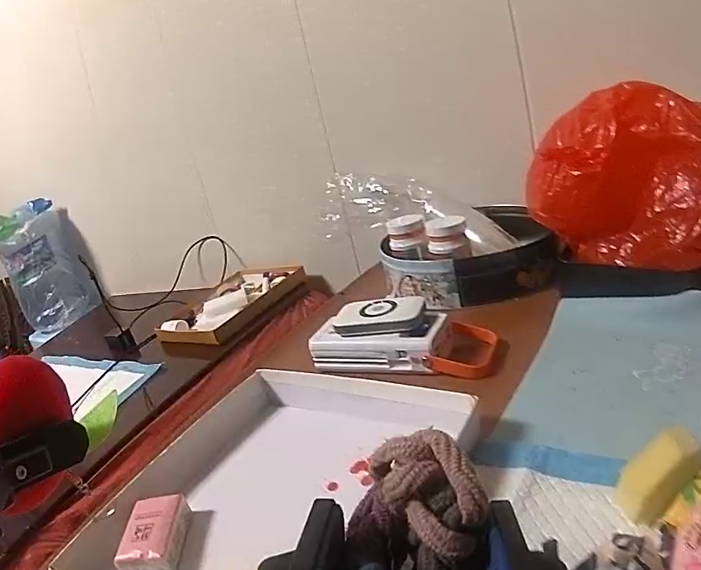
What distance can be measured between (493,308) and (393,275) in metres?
0.150

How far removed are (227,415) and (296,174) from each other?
662mm

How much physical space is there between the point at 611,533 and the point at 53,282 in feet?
5.858

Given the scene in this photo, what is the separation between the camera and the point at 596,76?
0.676 metres

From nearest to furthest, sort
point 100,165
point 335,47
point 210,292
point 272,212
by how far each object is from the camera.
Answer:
point 335,47 < point 272,212 < point 210,292 < point 100,165

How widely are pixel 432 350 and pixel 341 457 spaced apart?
0.145 metres

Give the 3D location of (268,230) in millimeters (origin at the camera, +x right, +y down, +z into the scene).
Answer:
(-187, -127, 1164)

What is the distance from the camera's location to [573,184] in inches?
21.11

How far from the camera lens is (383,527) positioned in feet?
0.339

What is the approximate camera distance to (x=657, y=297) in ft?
1.631

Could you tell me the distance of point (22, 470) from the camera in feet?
0.496

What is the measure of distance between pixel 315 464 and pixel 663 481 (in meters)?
0.287

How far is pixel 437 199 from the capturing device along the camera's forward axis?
30.38 inches

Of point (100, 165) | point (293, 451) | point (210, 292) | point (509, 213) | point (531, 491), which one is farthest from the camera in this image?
point (100, 165)

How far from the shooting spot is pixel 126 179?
1.370 m

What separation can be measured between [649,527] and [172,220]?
1.312 metres

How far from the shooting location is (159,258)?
143.2 centimetres

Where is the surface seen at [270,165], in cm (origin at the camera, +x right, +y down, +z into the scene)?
(-17.5, -26.0, 108.3)

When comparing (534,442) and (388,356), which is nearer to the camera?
(534,442)

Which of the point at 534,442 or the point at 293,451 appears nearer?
the point at 534,442

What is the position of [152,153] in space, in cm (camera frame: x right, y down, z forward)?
(-52.7, -36.4, 126.6)

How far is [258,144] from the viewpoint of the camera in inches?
42.39

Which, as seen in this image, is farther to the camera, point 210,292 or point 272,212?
point 210,292
